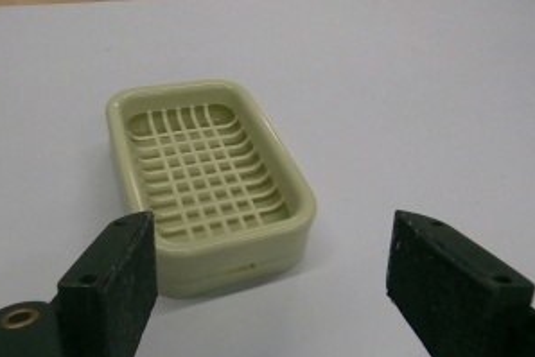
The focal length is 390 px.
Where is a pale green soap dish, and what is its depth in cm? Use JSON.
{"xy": [209, 169], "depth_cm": 21.4}
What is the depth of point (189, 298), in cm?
17.9
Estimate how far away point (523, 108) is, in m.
0.313
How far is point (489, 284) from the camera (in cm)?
6.9
